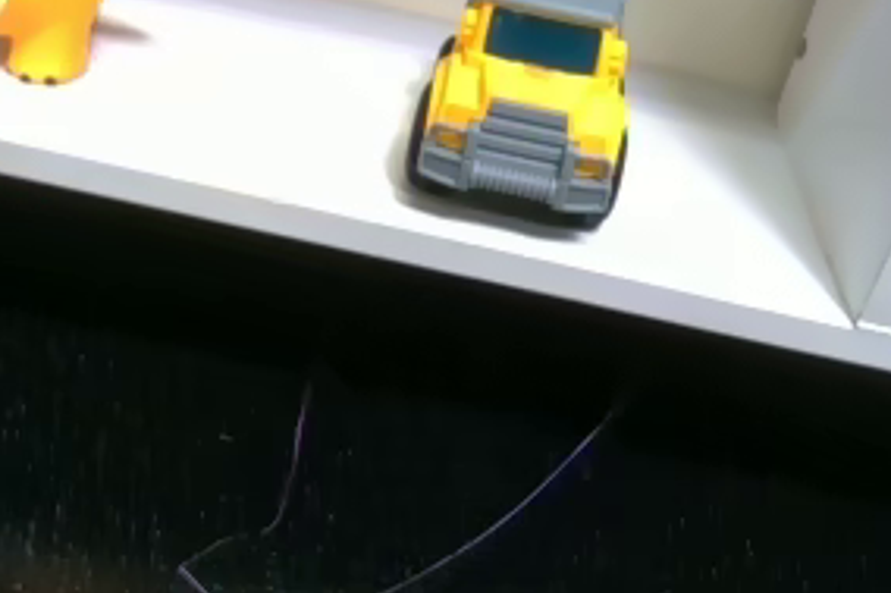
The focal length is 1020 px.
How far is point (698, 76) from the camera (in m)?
0.45
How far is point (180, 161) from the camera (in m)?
0.29
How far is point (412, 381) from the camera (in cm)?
38.4
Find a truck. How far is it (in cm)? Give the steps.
Position in the image: (519, 130)
Edges: (445, 48), (624, 93)
Apparent size = √((624 − 445)² + (93 − 48)²) = 185 px
Physical size ≈ 5.1 cm
Distance from the camera = focal length × physical size ÷ apparent size = 1020 × 5.1 ÷ 185 = 28.1 cm
